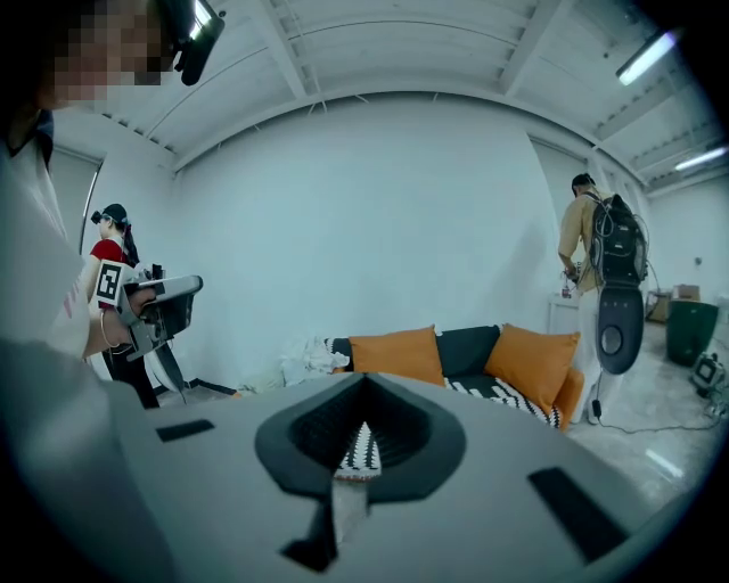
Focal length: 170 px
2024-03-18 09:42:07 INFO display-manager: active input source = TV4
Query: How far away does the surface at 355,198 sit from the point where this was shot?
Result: 42.3 in, roughly.
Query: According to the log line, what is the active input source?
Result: The active input source is TV4.
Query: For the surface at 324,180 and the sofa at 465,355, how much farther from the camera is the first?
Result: Roughly 5.7 in.
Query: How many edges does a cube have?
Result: Twelve edges
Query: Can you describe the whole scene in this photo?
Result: A wide-angle view shows a room with pale walls, a beamed ceiling and a sofa with orange and dark cushions against the far wall. A person on the right wears a black backpack, while another in a red top and dark cap stands on the left. Part of someone close to the camera is visible at the left, and a grey device with a dark, pointed opening fills the foreground.
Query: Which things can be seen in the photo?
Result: There are people, a sofa, orange and dark cushions, a black backpack, a green bin-like container, ceiling lights and grey handheld equipment.
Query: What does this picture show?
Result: It shows a fisheye view of a bright room where people wearing headgear and equipment stand near a sofa with orange cushions.
